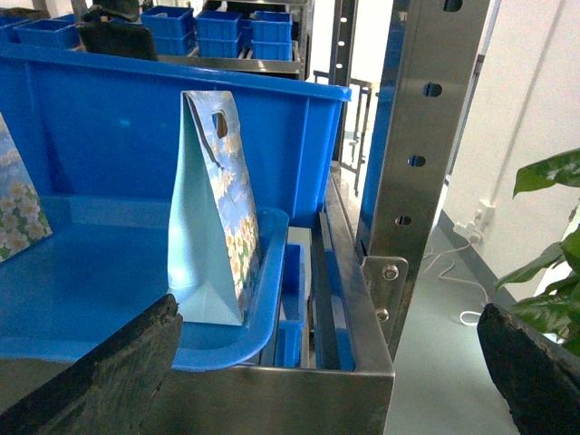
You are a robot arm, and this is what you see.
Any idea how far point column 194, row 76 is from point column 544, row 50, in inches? 56.2 in
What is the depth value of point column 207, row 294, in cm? 24.6 cm
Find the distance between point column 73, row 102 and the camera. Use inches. 15.2 in
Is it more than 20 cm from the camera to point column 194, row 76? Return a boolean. true
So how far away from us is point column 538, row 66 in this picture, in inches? 51.9 in
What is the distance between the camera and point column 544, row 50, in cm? 130.0 cm
